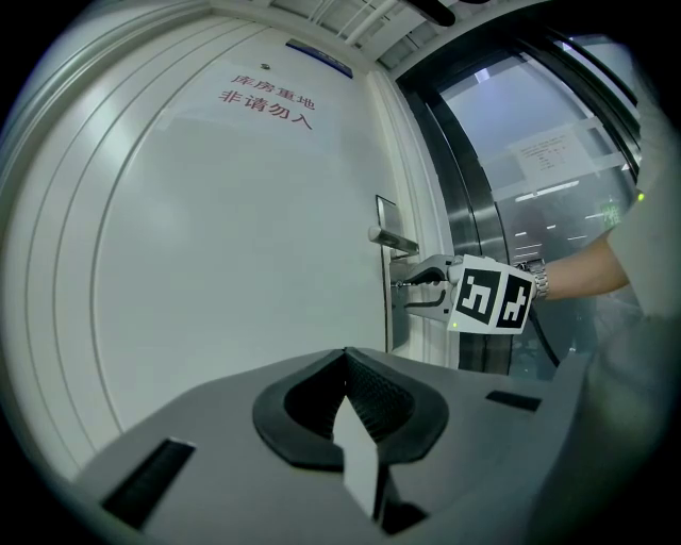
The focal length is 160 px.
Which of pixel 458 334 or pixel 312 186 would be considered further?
pixel 458 334

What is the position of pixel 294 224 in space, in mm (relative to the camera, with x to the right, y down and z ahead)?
(-63, -66, 213)

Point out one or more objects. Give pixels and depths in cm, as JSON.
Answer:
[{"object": "door", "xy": [234, 233], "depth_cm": 16.7}]

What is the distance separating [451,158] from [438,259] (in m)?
0.694

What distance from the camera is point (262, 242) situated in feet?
0.609

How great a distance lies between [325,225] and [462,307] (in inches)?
8.47

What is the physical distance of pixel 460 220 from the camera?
1.721ft

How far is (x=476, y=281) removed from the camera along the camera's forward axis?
138mm

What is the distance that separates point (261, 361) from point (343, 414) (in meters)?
0.162

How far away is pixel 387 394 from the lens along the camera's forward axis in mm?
68

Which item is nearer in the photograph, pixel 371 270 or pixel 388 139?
pixel 371 270

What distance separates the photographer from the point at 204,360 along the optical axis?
0.423ft

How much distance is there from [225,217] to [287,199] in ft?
0.289

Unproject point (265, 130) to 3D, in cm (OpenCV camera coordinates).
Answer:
(-12.0, -22.8, 19.5)

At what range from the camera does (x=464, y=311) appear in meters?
0.146

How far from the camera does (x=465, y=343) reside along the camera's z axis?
17.82 inches

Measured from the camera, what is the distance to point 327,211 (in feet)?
0.814

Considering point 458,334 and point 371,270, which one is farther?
point 458,334
